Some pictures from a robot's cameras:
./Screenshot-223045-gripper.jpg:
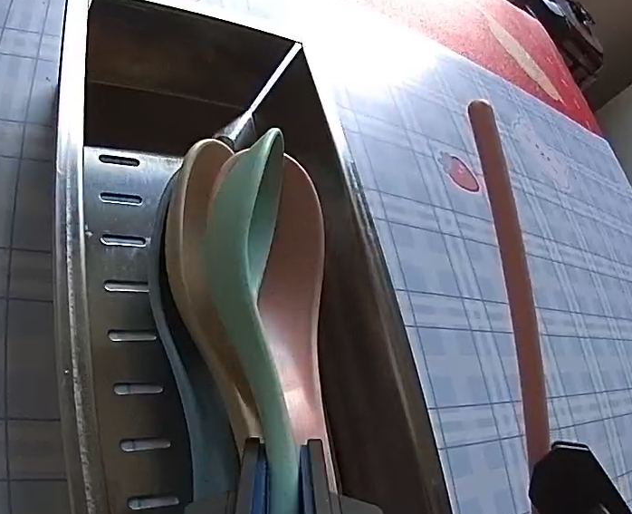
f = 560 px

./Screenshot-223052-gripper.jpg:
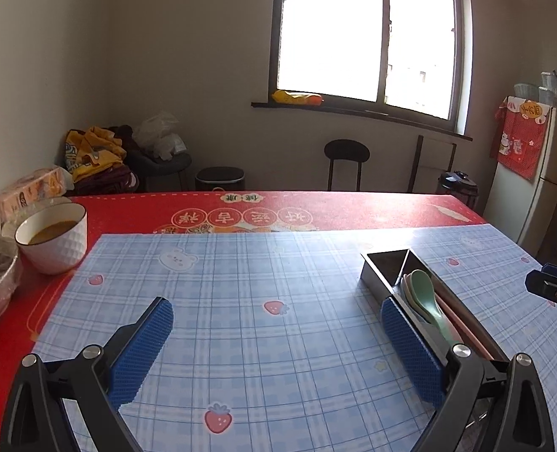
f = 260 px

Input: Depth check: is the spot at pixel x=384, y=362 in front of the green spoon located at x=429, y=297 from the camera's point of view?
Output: yes
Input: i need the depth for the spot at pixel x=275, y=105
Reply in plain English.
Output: 1.194 metres, roughly.
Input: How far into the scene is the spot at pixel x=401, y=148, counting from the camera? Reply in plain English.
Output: Around 1.415 metres.
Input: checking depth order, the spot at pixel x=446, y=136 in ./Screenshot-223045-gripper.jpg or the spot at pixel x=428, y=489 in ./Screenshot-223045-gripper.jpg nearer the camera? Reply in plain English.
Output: It looks like the spot at pixel x=428, y=489 in ./Screenshot-223045-gripper.jpg is nearer.
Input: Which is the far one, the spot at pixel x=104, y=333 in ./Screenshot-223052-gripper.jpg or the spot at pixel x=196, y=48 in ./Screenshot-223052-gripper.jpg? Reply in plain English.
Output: The spot at pixel x=196, y=48 in ./Screenshot-223052-gripper.jpg is more distant.
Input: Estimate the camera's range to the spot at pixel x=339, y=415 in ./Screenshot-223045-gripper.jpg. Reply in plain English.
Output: The depth is 0.167 metres.
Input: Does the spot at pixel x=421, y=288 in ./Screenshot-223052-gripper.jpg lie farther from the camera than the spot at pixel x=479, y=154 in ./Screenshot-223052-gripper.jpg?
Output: no
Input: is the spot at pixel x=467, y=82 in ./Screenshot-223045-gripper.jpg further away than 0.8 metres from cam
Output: no
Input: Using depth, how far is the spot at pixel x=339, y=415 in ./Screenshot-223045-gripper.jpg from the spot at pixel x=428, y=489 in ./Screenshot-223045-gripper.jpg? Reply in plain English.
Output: approx 0.040 metres
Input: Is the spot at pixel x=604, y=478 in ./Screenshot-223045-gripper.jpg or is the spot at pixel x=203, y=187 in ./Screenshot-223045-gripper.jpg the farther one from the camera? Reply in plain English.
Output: The spot at pixel x=203, y=187 in ./Screenshot-223045-gripper.jpg sits farther back.
